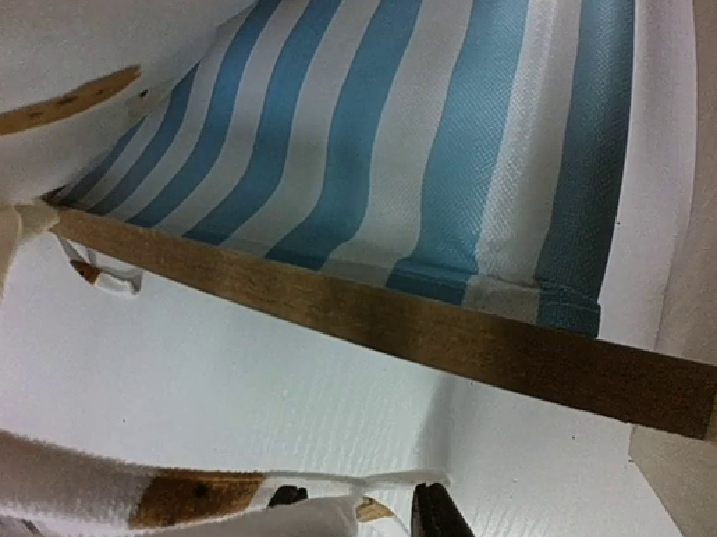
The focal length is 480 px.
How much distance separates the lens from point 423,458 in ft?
0.632

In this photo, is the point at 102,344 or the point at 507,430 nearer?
the point at 507,430

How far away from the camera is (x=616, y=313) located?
17.7 centimetres

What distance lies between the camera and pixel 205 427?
238mm

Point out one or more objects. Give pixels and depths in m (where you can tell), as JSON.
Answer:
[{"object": "white quilt strip", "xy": [180, 519]}, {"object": "plywood side rail", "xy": [389, 324], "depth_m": 0.091}]

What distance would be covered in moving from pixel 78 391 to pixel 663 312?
345 millimetres

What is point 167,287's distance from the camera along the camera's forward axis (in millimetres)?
272

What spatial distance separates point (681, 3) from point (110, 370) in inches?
15.99

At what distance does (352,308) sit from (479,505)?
13.4cm

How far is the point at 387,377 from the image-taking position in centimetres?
20.8

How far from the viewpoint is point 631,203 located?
0.605ft

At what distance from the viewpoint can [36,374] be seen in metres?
0.310

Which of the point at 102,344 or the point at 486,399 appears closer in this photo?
the point at 486,399

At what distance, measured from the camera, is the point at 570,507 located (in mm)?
164

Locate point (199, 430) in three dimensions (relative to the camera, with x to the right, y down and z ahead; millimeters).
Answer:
(-86, 88, 240)

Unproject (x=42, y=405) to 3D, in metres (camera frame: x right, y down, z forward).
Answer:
(-0.241, 0.105, 0.300)

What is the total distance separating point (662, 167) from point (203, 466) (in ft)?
0.887

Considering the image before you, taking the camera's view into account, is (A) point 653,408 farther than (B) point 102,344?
No
